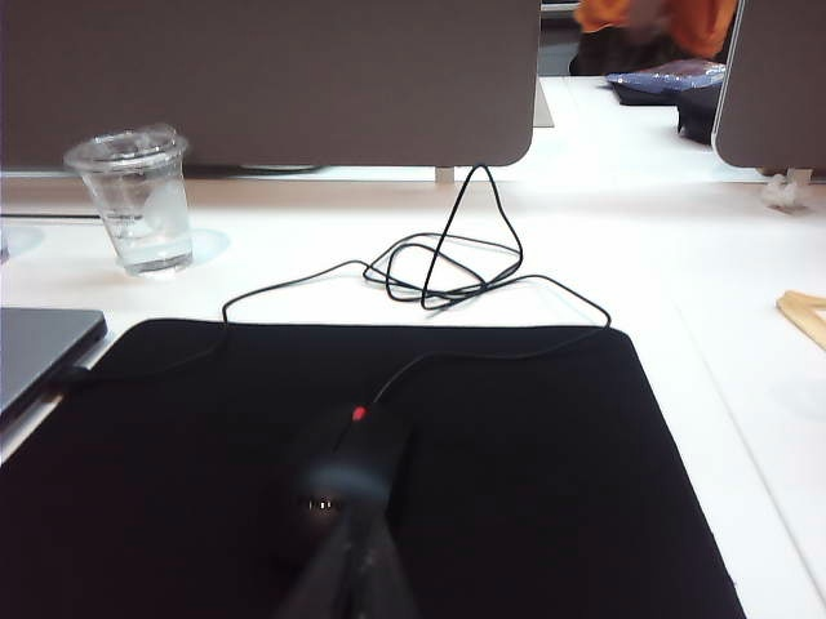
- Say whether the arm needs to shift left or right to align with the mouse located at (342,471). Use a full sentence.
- Relative to my fingers, the mouse located at (342,471) is on my left.
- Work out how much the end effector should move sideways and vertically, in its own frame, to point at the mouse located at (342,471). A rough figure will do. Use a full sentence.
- The sideways and vertical offset from the gripper's axis to the mouse located at (342,471) is 3 cm to the left and 12 cm down.
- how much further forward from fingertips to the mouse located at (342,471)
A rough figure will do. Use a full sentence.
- The gripper's remaining advance to be level with the mouse located at (342,471) is 13 cm.
